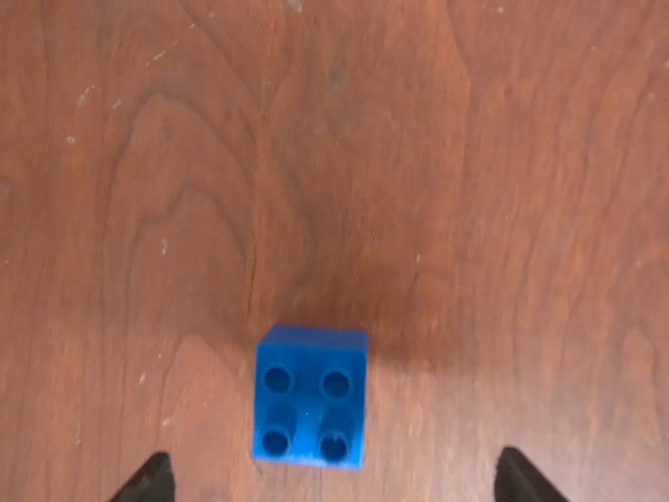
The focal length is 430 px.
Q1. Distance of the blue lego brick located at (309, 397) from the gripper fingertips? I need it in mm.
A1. 25 mm

